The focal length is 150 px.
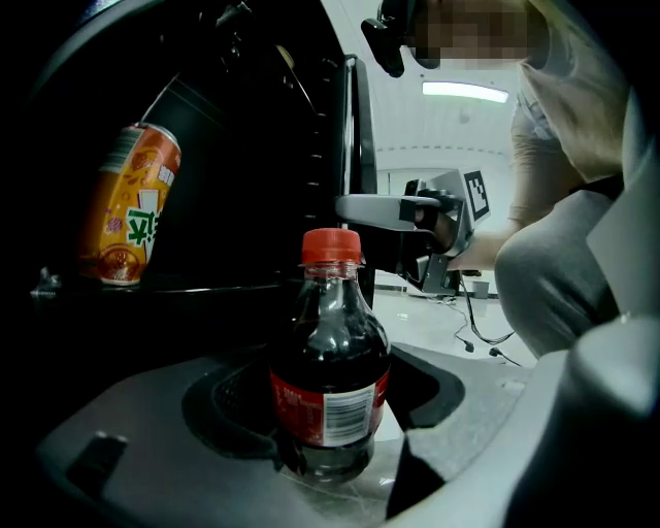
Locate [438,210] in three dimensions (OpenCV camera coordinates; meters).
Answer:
(0.113, -0.055, 0.134)

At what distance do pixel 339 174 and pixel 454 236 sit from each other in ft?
0.756

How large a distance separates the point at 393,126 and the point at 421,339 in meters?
3.346

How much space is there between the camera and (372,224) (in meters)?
0.133

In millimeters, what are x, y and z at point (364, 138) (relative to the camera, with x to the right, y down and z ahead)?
(80, -275, 278)

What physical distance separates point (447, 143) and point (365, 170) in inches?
147.02

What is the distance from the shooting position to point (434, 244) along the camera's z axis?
0.497 feet

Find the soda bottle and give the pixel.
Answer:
(331, 382)

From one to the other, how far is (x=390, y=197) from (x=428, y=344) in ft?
2.305

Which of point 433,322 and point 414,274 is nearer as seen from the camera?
point 414,274

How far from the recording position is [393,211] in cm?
13.0

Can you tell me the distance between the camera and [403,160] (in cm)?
274.1

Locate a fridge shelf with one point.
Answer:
[196,292]

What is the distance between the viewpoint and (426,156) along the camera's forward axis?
2.522 meters

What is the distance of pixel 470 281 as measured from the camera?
6.954ft

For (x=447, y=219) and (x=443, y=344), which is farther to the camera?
(x=443, y=344)

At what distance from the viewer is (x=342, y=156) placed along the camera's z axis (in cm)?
27.6

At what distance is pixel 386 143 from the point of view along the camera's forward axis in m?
2.623
